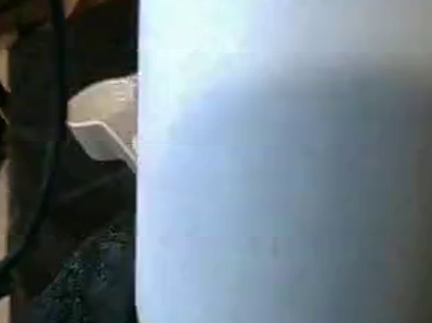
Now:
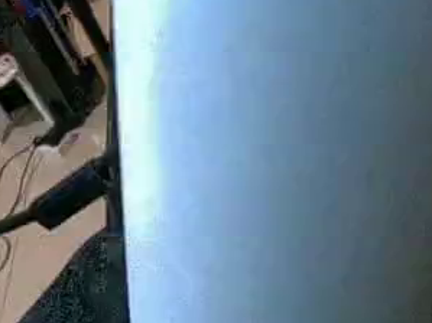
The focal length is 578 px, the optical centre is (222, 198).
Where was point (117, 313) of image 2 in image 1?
on the gripper
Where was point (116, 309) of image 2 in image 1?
on the gripper
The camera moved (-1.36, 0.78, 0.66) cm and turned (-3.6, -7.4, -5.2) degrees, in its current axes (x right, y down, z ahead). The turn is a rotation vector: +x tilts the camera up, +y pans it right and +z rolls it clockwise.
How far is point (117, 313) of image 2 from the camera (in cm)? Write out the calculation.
Same point in image 1: it moves with the camera, so can't triangulate
Estimated depth ≈ 7.4 cm
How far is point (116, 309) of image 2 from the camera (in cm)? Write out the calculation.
Same point in image 1: it moves with the camera, so can't triangulate
Estimated depth ≈ 7.4 cm
